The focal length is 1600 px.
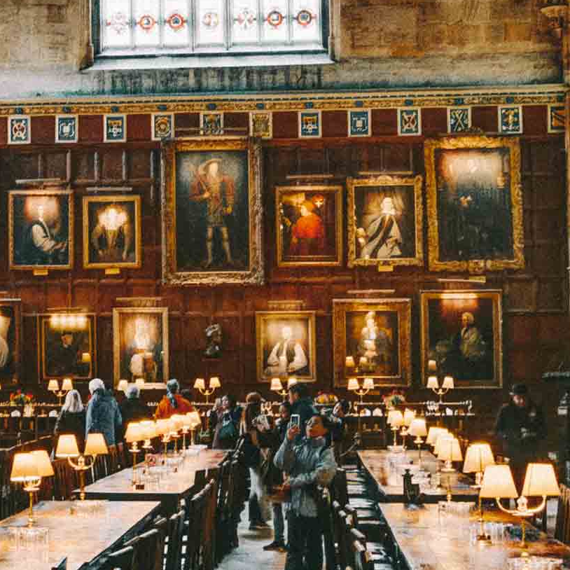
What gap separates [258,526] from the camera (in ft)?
62.0

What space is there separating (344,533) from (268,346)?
15.3m

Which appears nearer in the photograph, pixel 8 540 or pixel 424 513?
pixel 8 540

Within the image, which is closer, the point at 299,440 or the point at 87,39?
the point at 299,440

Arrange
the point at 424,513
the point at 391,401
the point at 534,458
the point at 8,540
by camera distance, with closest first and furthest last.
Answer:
the point at 8,540 → the point at 424,513 → the point at 534,458 → the point at 391,401

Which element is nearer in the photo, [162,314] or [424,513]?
[424,513]

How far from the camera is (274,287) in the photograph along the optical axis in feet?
81.0

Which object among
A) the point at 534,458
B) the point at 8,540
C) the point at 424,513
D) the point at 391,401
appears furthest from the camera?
the point at 391,401

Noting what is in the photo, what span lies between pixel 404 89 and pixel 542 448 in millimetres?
6032

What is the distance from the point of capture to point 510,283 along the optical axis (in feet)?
80.2

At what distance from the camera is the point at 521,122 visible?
24469mm

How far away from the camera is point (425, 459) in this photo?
647 inches

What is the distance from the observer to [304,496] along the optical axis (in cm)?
1231

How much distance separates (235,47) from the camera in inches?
990

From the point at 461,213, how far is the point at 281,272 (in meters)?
2.89

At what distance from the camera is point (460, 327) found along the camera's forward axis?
2431cm

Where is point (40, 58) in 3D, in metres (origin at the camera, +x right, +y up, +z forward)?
(-3.85, 3.57, 24.94)

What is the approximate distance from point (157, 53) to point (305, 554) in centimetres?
1383

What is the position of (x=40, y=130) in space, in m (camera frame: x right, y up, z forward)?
(-3.83, 2.41, 24.84)

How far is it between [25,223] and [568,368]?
27.9 feet

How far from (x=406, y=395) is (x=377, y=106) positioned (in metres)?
4.39

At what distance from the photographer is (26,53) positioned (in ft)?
81.9

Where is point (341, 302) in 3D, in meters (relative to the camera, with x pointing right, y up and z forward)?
(0.85, -0.25, 24.53)
